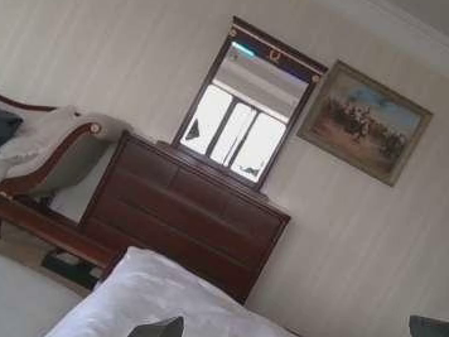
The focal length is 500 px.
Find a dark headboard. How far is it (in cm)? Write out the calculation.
Pixel: (163, 202)
Edges: (102, 178), (265, 259)
Span in the image = √((265 - 102)² + (259 - 178)²) = 182 px
Real span ≈ 113.0 cm
Depth = focal length · real span / span in the image = 500 · 113.0 / 182 = 310.4 cm
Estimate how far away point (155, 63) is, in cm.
344.4
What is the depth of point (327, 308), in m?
3.707
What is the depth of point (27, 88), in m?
3.406
